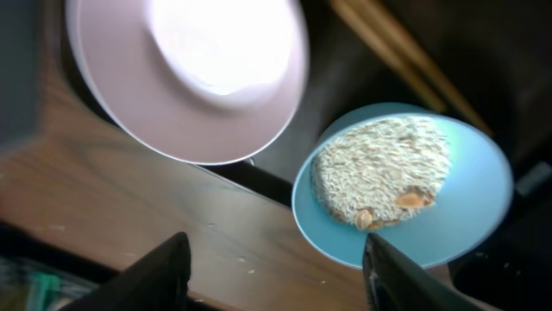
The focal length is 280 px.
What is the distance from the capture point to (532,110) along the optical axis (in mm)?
167

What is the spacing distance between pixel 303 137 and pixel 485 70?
114 mm

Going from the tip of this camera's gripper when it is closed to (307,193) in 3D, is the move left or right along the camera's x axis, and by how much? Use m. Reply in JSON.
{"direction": "right", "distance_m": 0.023}

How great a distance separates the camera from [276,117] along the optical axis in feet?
0.529

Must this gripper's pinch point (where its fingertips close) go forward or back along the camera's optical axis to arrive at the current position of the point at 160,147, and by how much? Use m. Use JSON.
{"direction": "forward", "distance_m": 0.069}

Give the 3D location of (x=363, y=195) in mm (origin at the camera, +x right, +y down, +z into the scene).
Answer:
(64, 29, 199)

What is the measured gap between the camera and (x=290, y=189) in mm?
224

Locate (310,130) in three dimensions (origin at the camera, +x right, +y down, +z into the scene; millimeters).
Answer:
(25, -16, 194)

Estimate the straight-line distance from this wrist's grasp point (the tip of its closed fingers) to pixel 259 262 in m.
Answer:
0.196

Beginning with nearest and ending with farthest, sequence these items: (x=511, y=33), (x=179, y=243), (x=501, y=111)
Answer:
(x=179, y=243) → (x=511, y=33) → (x=501, y=111)

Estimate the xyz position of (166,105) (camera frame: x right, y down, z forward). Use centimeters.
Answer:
(-7.1, -3.2, 18.4)

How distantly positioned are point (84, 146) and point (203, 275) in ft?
0.572

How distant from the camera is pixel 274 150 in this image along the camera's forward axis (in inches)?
8.13

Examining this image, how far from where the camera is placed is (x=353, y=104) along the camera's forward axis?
0.593ft

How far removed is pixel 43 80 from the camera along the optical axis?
0.201m

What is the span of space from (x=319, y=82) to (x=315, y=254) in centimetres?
16.3

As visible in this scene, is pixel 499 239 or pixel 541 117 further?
pixel 499 239

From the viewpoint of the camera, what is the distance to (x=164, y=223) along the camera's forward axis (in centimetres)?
26.6

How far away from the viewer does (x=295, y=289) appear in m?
0.292

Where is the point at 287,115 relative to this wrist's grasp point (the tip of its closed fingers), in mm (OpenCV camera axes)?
(8, -55, 51)

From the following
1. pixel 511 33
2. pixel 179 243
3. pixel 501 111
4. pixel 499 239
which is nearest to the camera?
pixel 179 243

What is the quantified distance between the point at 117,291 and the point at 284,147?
15.5 centimetres

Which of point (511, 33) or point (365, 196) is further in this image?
point (365, 196)

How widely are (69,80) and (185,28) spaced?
0.102 m

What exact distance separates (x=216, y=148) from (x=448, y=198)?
0.502 ft

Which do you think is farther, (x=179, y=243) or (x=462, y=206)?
(x=462, y=206)

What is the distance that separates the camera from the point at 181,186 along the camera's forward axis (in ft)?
0.780
